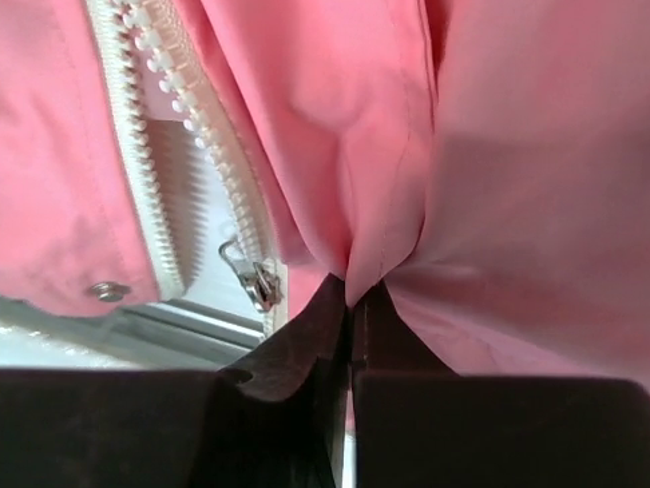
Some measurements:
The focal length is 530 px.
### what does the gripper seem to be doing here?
gripping pink fabric

### What is the range offset of the spot at pixel (553, 356) behind the spot at pixel (52, 84)? [cm]
3.1

### Please tell me the depth of the small metal slider seen at (256, 280) as seen from the camera. [cm]
15.3

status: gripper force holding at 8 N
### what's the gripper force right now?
8 N

### Which one is more distant from the lens: the spot at pixel (94, 284) or the spot at pixel (280, 254)?
spot at pixel (94, 284)

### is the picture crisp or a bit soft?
a bit soft

### From this vantage point, how far off is the round snap seen at (107, 289)? [cm]
16.2

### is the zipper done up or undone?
undone

